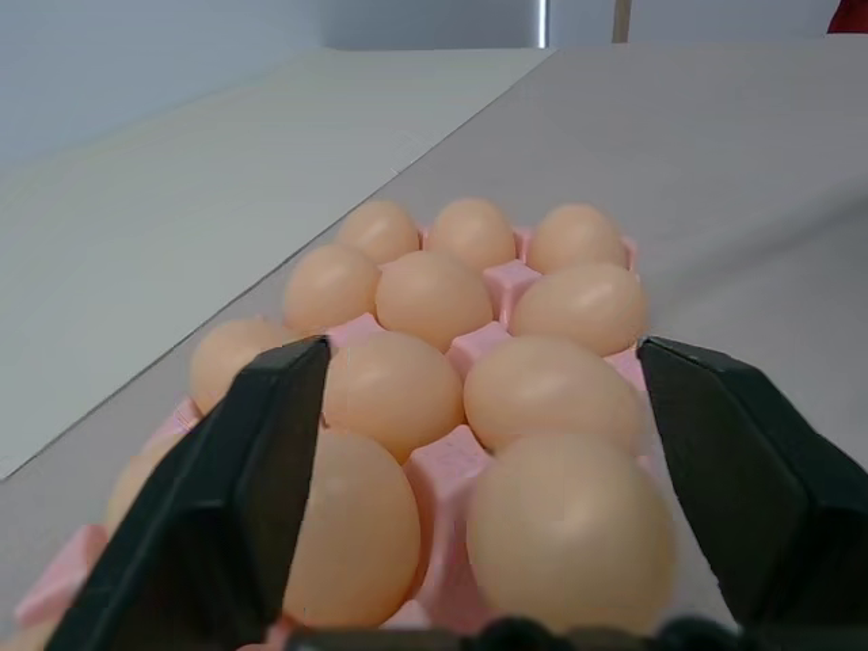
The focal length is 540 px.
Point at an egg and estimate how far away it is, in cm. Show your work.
Location: (431, 299)
Endpoints: (381, 277), (489, 321)
Span in pixels = sqrt((489 - 381)^2 + (321 - 277)^2) = 117 px
True span ≈ 3.9 cm
Distance = focal length * true span / span in pixels = 540 * 3.9 / 117 = 18.0 cm
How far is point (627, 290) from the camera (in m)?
0.17
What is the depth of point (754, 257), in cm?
24.5
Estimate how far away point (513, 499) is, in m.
0.10
